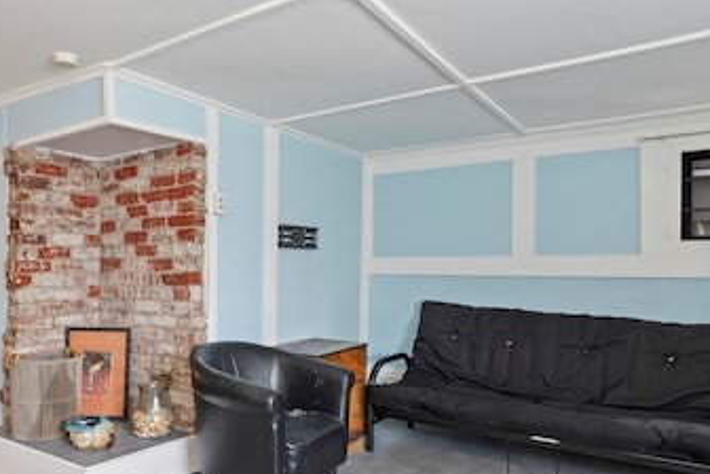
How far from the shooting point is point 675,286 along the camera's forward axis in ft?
14.0

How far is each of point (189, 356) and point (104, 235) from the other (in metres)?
1.09

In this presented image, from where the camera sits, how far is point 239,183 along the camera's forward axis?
3.69 meters

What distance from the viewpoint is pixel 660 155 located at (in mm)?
4301

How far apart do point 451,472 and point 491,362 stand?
918 millimetres

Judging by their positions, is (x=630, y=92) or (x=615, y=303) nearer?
(x=630, y=92)

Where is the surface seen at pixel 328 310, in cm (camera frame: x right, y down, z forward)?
(-24, 59, 464)

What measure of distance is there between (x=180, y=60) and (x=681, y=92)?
2.79 meters

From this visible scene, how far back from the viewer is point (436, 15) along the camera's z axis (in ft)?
8.09

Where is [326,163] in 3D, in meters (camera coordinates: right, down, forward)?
(-0.26, -0.56, 4.68)

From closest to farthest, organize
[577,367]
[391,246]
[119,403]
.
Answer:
1. [119,403]
2. [577,367]
3. [391,246]

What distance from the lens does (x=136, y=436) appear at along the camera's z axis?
2997mm

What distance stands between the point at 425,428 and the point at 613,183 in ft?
7.33

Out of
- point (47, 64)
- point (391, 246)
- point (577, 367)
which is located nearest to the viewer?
point (47, 64)

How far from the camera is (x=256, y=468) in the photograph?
8.58 ft

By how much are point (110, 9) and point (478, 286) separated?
3452 mm

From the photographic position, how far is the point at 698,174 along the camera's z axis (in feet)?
14.1

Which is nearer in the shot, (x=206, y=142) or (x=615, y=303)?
(x=206, y=142)

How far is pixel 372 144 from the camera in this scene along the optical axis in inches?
188

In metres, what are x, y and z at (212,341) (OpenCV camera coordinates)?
(-0.85, 0.62, 3.31)

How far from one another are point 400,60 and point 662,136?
220 cm

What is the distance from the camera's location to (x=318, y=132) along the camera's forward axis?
4303 millimetres

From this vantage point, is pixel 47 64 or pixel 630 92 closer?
pixel 47 64
